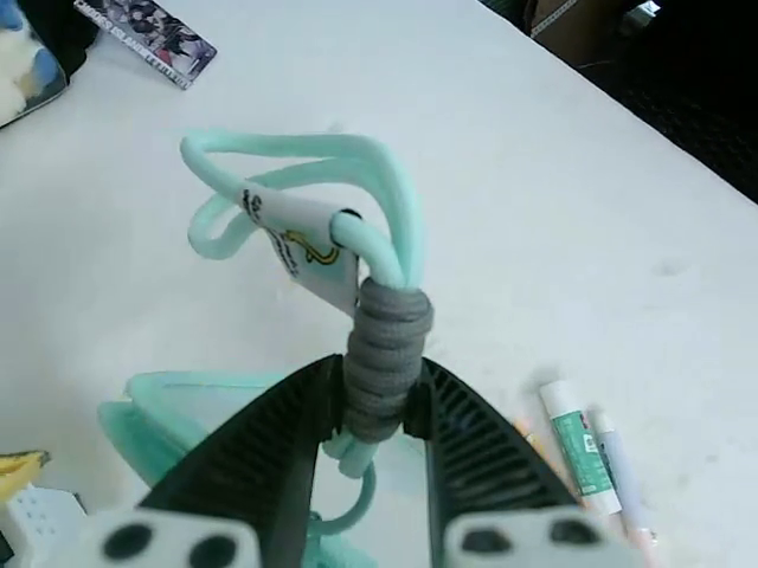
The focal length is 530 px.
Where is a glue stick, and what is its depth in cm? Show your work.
Position in the image: (572, 431)
Edge pixels: (564, 455), (595, 443)
Size in the image = sqrt((595 - 564)^2 + (455 - 443)^2) = 33 px
Physical size ≈ 2.1 cm
Depth = focal length * physical size / size in the image = 530 * 2.1 / 33 = 33.7 cm
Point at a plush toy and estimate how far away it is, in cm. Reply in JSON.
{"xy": [30, 70], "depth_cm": 39.4}
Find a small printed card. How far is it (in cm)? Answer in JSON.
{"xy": [140, 24], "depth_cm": 43.4}
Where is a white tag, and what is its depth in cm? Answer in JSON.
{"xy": [296, 221], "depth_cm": 12.1}
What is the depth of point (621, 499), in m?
0.343
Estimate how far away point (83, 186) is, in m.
0.391
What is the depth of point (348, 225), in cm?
11.4
